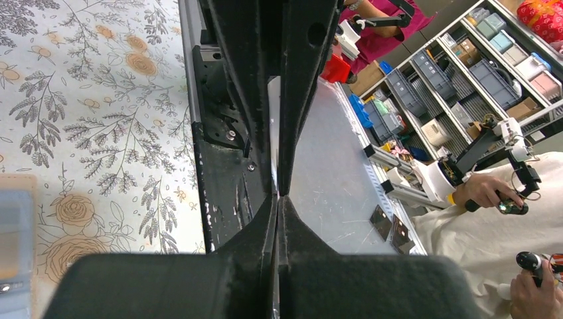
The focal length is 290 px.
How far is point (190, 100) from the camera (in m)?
0.402
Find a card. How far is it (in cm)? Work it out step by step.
Location: (380, 220)
Endpoints: (373, 212), (389, 233)
Span in pixels = sqrt((389 - 373)^2 + (233 - 212)^2) = 26 px
Actual span: about 5.4 cm
Distance from the camera = focal length * actual span / span in pixels = 290 * 5.4 / 26 = 60.2 cm
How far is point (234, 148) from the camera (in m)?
0.401
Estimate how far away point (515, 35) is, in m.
3.208
